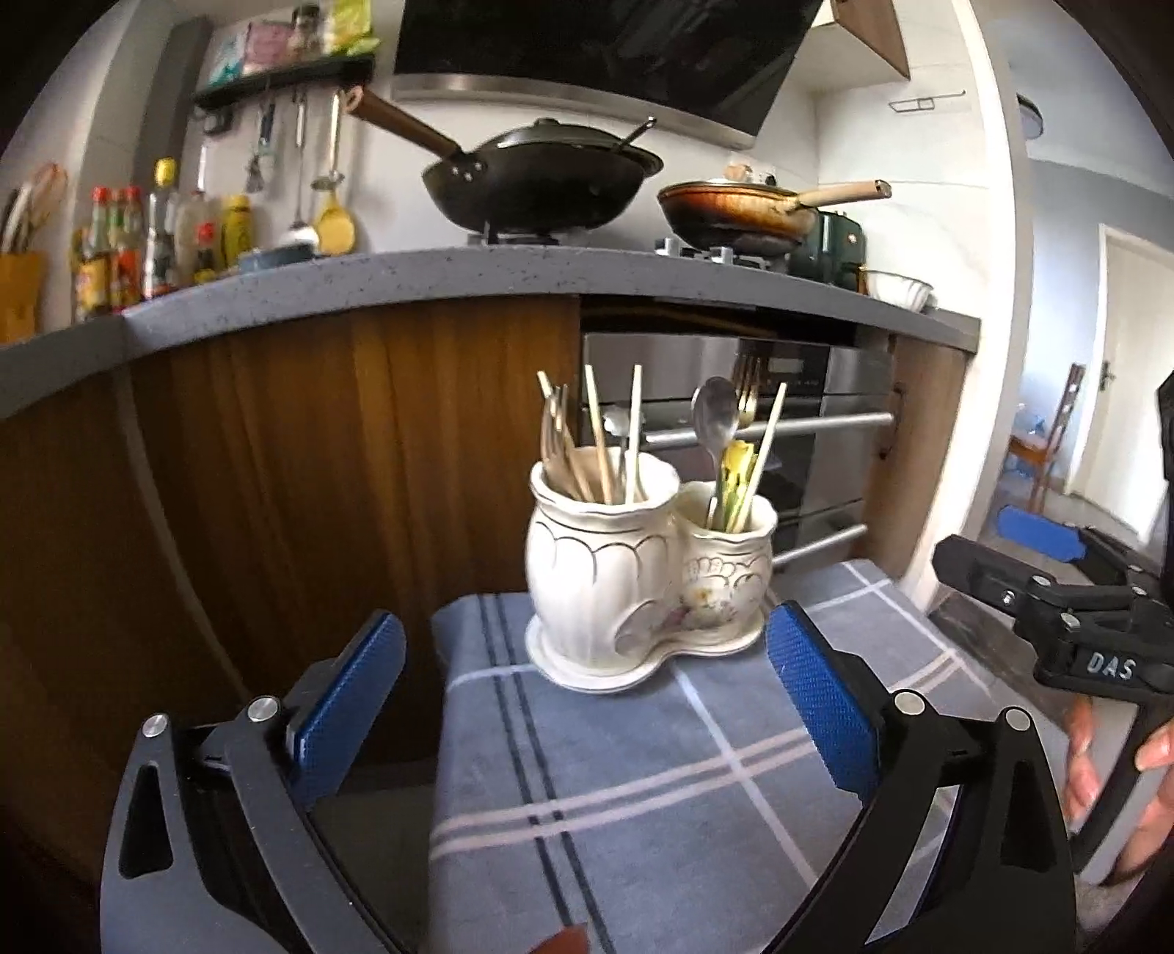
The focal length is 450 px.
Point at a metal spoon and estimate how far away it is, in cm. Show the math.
Location: (715, 402)
Endpoints: (715, 376), (715, 511)
Size in the image = 511 - 376 = 135 px
Physical size ≈ 9.7 cm
Distance = focal length × physical size / size in the image = 450 × 9.7 / 135 = 32.3 cm
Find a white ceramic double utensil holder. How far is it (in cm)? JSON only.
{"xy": [629, 584], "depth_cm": 24.0}
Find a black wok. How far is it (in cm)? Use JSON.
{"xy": [548, 177], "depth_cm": 48.9}
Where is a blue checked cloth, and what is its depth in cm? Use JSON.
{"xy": [674, 813], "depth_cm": 20.7}
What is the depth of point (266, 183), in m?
0.566
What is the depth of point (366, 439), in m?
0.382
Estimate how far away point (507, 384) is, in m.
0.418
